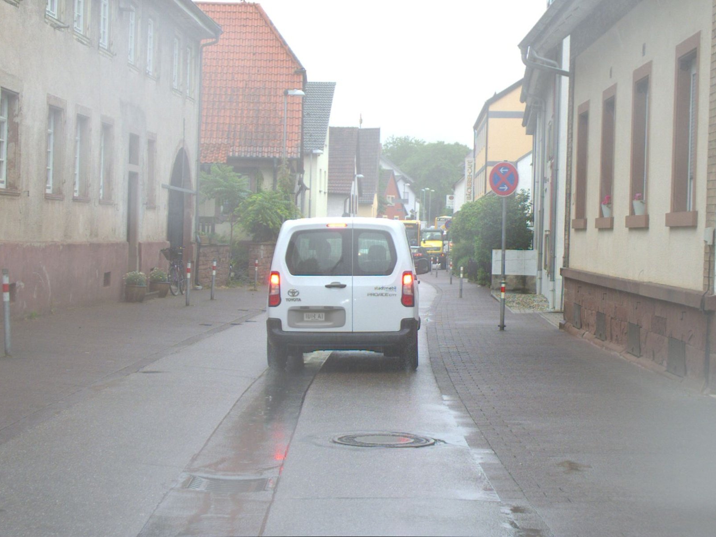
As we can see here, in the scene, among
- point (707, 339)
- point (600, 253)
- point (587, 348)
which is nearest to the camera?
point (707, 339)

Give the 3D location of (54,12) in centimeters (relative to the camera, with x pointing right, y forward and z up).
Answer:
(-500, 2523, 420)

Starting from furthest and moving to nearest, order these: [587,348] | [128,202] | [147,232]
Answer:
[147,232] > [128,202] > [587,348]

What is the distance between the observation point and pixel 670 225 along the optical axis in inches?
727

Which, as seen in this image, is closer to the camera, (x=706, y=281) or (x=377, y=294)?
(x=706, y=281)

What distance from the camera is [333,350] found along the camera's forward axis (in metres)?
18.1

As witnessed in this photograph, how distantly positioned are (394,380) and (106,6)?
14.3 metres

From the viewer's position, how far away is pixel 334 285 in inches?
680

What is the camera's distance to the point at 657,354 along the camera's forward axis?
1896 centimetres

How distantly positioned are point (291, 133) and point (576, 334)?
2876cm

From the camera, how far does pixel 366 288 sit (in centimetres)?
1723

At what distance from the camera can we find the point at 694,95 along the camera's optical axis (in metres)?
17.3

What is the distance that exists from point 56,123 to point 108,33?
457 cm

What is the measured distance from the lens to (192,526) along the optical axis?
8.17m

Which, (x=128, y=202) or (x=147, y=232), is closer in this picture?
(x=128, y=202)

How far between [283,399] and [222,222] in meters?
34.0

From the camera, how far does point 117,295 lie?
98.8 ft

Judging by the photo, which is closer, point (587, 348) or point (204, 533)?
point (204, 533)

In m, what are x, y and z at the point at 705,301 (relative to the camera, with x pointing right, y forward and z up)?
(3.56, 15.76, -0.34)

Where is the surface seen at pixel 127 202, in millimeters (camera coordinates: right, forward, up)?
(-4672, 30989, 1329)

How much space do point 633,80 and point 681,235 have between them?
4.52m

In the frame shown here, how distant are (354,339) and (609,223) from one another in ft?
24.0

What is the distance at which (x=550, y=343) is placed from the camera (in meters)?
22.9
